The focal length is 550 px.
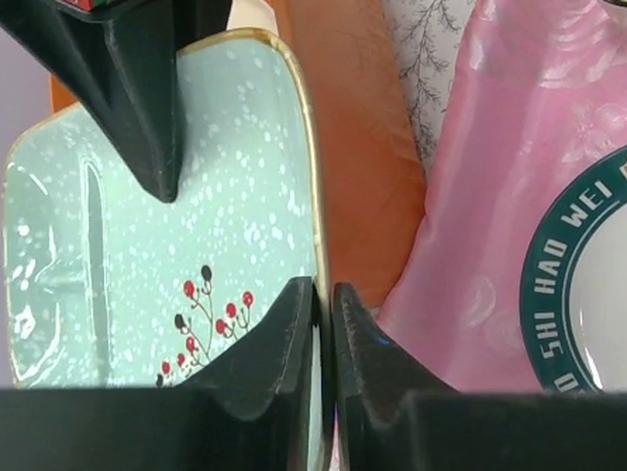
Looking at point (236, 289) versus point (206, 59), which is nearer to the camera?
point (206, 59)

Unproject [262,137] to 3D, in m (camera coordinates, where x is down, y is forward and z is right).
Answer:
(-0.029, 0.167, -0.015)

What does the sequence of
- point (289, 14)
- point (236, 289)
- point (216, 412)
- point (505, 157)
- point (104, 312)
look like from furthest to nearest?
1. point (505, 157)
2. point (289, 14)
3. point (104, 312)
4. point (236, 289)
5. point (216, 412)

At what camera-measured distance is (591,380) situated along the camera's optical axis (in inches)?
12.91

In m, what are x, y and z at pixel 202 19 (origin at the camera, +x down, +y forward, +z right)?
(-0.067, 0.170, -0.034)

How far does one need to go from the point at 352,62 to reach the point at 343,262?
0.13 m

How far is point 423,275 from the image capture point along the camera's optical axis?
1.214ft

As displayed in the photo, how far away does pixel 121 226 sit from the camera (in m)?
0.23

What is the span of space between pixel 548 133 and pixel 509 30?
72 mm

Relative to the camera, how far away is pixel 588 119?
0.34 meters

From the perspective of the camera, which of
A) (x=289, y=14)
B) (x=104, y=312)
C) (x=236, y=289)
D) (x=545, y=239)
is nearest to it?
(x=236, y=289)

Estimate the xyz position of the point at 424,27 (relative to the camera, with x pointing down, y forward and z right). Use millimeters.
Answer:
(-164, 431, 88)

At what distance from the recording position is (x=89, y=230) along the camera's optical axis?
238 mm

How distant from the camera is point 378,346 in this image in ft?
0.31

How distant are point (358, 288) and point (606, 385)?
0.520 feet

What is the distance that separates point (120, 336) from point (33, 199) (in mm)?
84

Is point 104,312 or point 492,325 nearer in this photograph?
point 104,312

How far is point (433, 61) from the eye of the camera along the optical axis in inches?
16.71

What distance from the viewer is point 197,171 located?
0.624 ft

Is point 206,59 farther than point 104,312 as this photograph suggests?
No

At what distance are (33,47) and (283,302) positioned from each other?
4.79 inches

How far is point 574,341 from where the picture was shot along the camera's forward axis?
1.102ft

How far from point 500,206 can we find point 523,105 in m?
0.07
